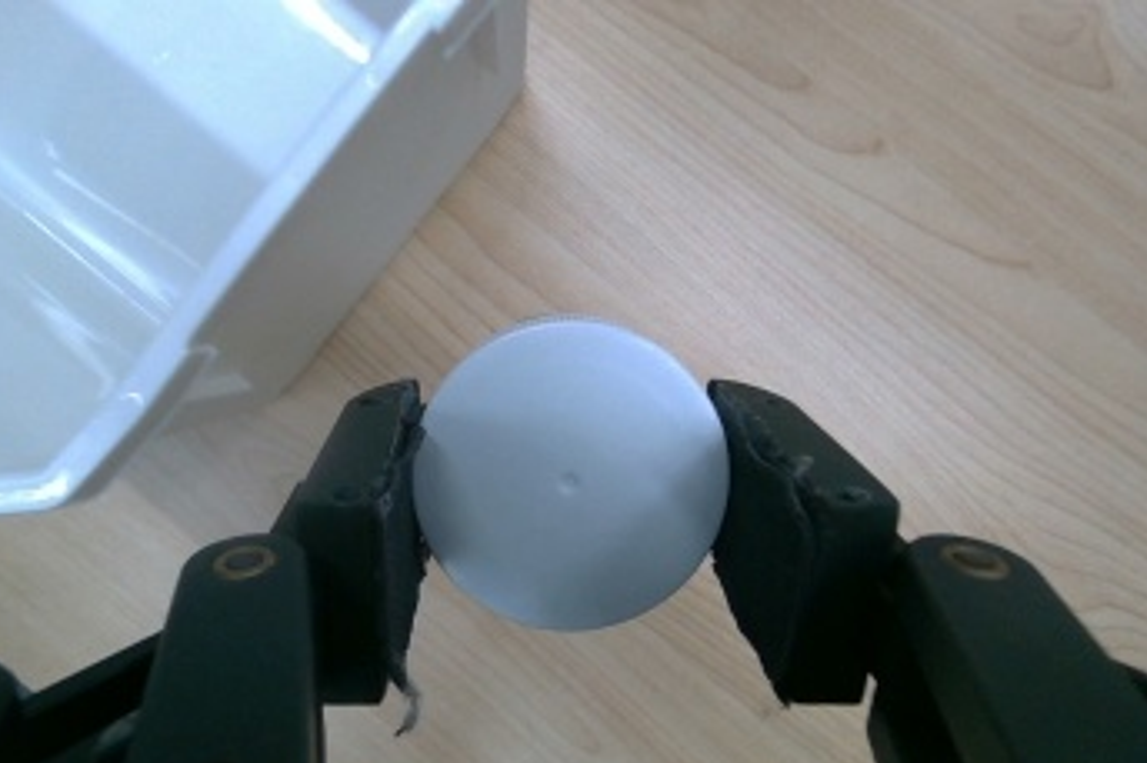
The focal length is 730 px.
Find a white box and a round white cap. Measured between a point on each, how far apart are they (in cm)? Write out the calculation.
White box: at (121, 181), depth ≈ 25.7 cm
Round white cap: at (571, 458), depth ≈ 9.2 cm
Offset in the image plane ≈ 16.8 cm
Depth offset = 25.7 - 9.2 = 16.5 cm
Total distance = sqrt(offset in the image plane^2 + depth offset^2) = sqrt(16.8^2 + 16.5^2) = 23.5 cm
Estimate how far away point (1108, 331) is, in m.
0.244
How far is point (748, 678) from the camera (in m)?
0.258
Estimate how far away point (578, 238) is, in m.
0.251
